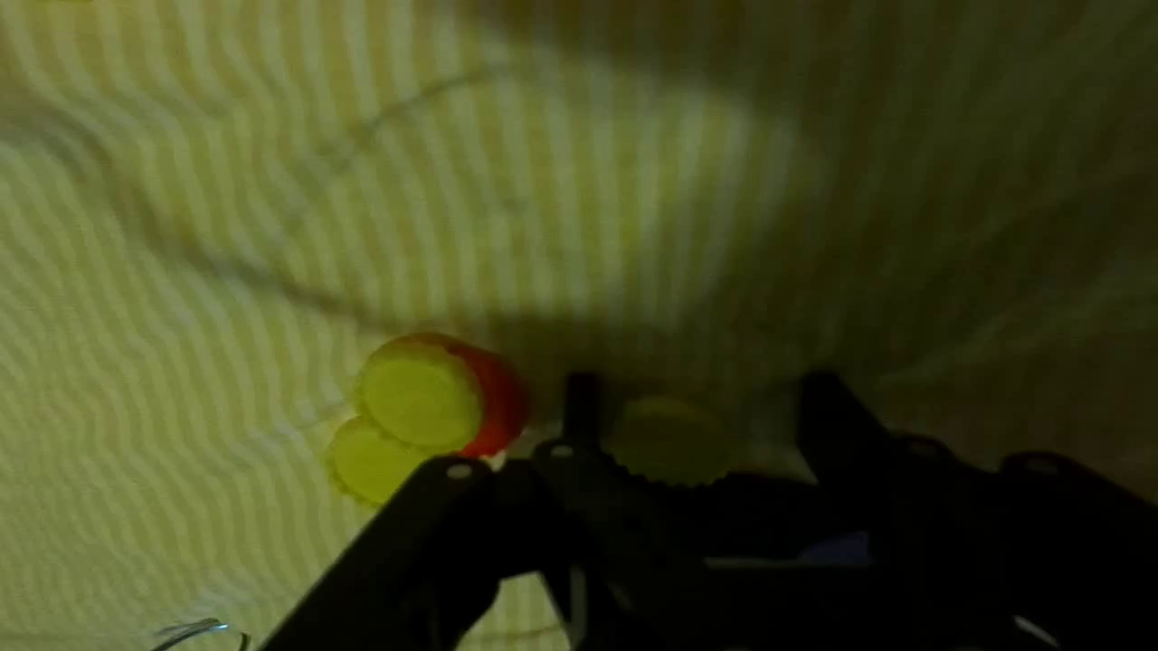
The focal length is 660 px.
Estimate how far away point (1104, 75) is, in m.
0.110
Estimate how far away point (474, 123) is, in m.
0.125
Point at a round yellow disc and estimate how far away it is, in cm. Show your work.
Pixel: (670, 443)
Opposite edges: (614, 419), (737, 467)
Apparent size = √((737 - 614)² + (467 - 419)²) = 132 px
Physical size ≈ 3.4 cm
Depth = focal length · physical size / apparent size = 660 · 3.4 / 132 = 17.0 cm
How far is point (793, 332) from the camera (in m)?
0.144
